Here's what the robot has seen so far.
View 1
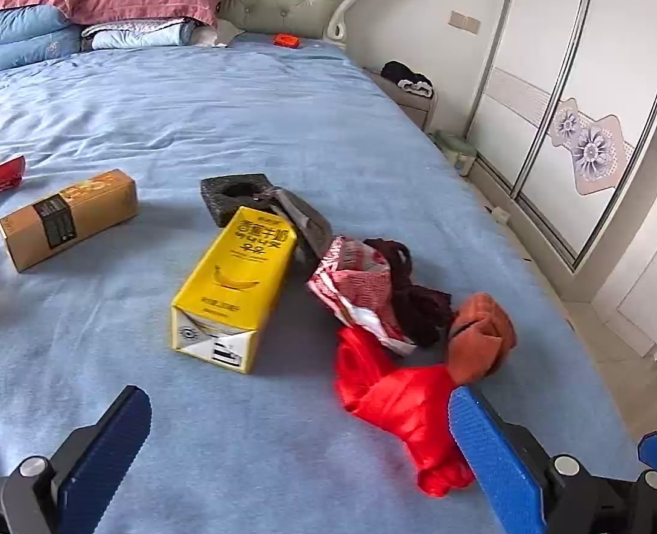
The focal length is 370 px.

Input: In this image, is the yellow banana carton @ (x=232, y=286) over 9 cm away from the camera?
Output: yes
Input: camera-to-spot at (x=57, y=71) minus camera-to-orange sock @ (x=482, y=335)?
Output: The difference in camera distance, the spot at (x=57, y=71) minus the orange sock @ (x=482, y=335), is 56 cm.
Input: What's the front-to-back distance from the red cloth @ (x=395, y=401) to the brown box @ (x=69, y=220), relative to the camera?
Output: The camera's distance to the brown box @ (x=69, y=220) is greater than its distance to the red cloth @ (x=395, y=401) by 7 cm.
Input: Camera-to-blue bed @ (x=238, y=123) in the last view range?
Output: The distance from the camera to the blue bed @ (x=238, y=123) in the last view is 52 cm.
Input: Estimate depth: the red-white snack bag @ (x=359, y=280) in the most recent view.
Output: Looking through the camera, the red-white snack bag @ (x=359, y=280) in the most recent view is about 22 cm away.
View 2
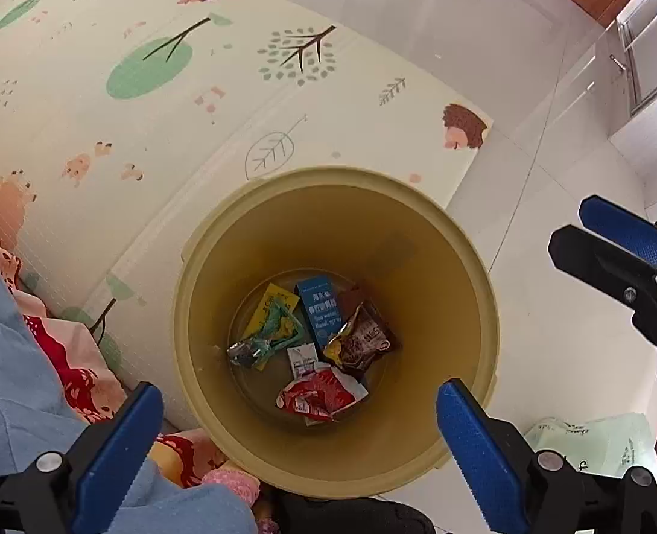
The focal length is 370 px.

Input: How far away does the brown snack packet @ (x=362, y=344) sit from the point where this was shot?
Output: From where the picture was taken, the brown snack packet @ (x=362, y=344) is about 50 cm away.
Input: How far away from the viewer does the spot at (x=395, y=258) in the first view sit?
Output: The distance from the camera to the spot at (x=395, y=258) in the first view is 29 cm.
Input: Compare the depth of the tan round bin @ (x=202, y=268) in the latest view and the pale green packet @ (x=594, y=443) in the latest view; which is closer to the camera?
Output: Depth-wise, of the tan round bin @ (x=202, y=268) in the latest view and the pale green packet @ (x=594, y=443) in the latest view, the nearer is the tan round bin.
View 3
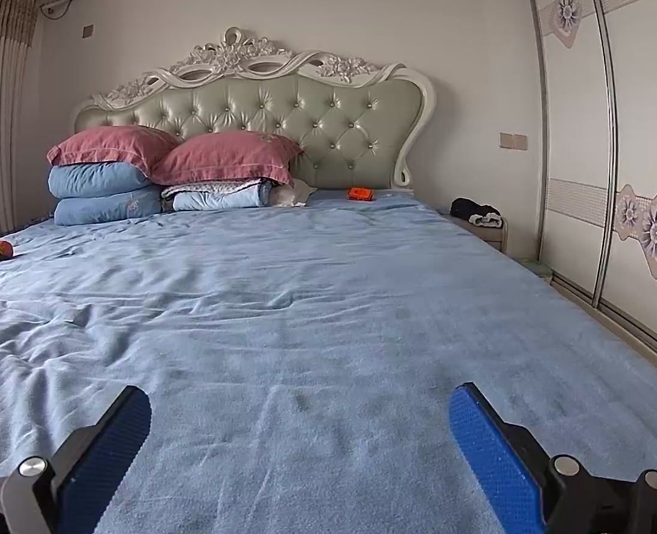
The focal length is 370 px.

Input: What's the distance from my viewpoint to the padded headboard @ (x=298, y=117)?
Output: The z-distance from the camera to the padded headboard @ (x=298, y=117) is 182 cm.
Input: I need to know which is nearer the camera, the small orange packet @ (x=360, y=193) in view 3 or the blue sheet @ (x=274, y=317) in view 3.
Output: Out of the small orange packet @ (x=360, y=193) in view 3 and the blue sheet @ (x=274, y=317) in view 3, closest to the camera is the blue sheet.
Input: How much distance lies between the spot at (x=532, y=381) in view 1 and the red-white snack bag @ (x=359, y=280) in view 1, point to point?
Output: From the spot at (x=532, y=381) in view 1 to the red-white snack bag @ (x=359, y=280) in view 1 it is 17 cm.
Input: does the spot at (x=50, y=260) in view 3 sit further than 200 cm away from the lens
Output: no
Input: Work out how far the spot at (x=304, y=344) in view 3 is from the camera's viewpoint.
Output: The distance from the camera to the spot at (x=304, y=344) in view 3 comes out to 37 cm.
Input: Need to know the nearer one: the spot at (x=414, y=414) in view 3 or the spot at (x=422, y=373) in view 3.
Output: Looking at the spot at (x=414, y=414) in view 3 and the spot at (x=422, y=373) in view 3, the camera sits closer to the spot at (x=414, y=414) in view 3.
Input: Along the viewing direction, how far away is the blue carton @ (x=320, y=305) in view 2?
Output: The picture puts the blue carton @ (x=320, y=305) in view 2 at a depth of 52 cm.
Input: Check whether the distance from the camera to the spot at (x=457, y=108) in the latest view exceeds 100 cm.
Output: yes
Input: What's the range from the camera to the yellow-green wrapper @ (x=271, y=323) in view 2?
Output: The depth of the yellow-green wrapper @ (x=271, y=323) in view 2 is 50 cm.
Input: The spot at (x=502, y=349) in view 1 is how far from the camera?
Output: The depth of the spot at (x=502, y=349) in view 1 is 23 cm.
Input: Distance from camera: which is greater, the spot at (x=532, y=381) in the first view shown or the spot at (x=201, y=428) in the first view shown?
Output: As for the spot at (x=532, y=381) in the first view shown and the spot at (x=201, y=428) in the first view shown, the farther away is the spot at (x=532, y=381) in the first view shown.
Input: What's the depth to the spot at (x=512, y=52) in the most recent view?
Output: Seen from the camera, the spot at (x=512, y=52) in the most recent view lies at a depth of 177 cm.
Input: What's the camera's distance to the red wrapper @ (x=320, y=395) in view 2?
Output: The estimated depth of the red wrapper @ (x=320, y=395) in view 2 from the camera is 46 cm.
